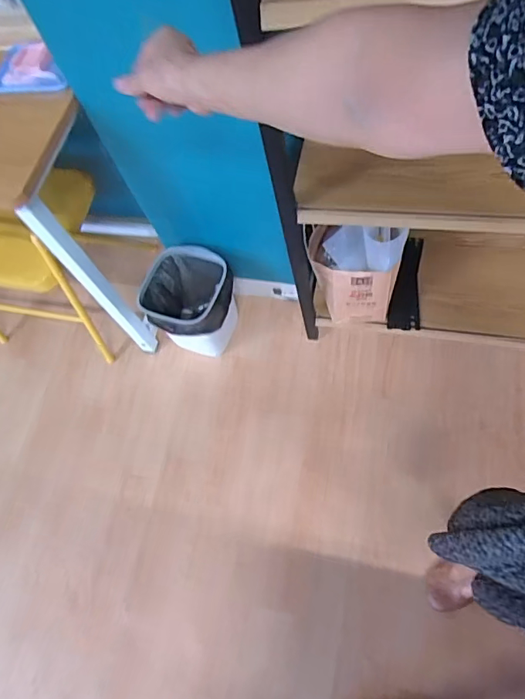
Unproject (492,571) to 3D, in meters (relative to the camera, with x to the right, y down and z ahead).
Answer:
(0.286, 0.276, 0.603)

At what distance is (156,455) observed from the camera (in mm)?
1448

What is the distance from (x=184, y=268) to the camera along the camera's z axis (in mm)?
1399

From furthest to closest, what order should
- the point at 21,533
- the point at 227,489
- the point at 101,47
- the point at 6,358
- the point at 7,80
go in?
the point at 6,358
the point at 21,533
the point at 227,489
the point at 7,80
the point at 101,47

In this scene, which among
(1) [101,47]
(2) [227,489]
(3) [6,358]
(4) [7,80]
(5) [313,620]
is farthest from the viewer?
(3) [6,358]

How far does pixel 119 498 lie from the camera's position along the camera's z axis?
1.41m

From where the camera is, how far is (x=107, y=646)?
47.66 inches

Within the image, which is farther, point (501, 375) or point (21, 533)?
point (21, 533)

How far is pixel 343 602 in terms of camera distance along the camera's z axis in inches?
46.99

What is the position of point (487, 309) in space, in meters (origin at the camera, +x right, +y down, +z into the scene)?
(0.608, -0.107, 1.311)

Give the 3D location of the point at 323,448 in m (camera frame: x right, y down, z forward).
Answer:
(0.161, 0.263, 1.288)

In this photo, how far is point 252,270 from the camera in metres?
1.45

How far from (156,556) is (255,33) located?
3.986ft

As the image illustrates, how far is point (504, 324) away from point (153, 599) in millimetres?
1171

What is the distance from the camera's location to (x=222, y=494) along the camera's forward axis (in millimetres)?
1318

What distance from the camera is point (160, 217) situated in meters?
1.29

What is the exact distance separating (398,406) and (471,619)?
1.731 ft

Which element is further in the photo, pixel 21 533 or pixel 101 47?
pixel 21 533

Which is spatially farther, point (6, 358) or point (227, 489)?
point (6, 358)

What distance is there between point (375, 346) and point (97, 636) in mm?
1042

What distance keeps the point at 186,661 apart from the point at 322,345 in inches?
35.26

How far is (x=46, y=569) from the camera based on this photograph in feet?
4.44

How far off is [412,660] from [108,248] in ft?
4.85
